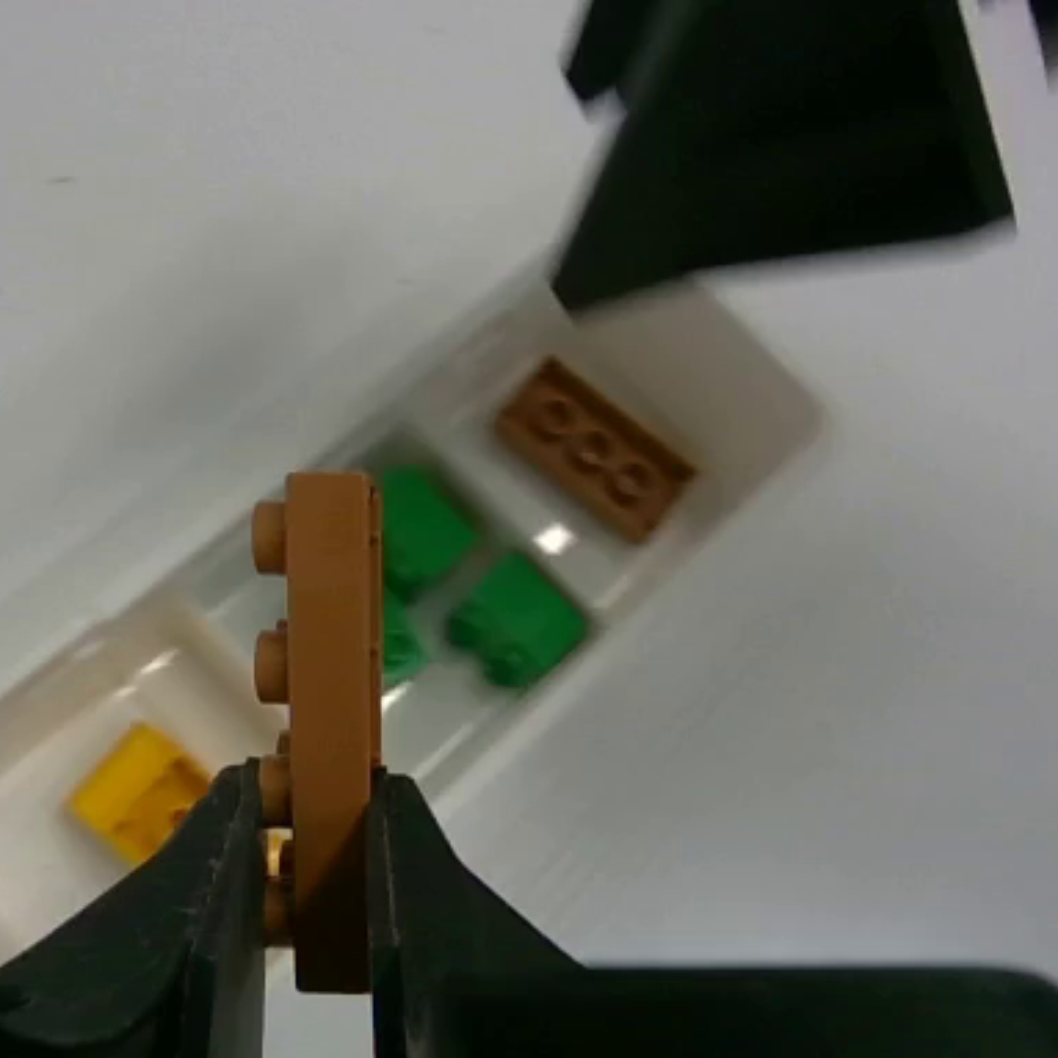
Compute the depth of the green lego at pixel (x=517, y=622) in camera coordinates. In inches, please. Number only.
12.0
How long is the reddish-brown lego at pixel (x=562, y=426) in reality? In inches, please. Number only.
2.4
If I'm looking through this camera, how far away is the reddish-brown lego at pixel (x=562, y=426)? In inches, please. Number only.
13.7
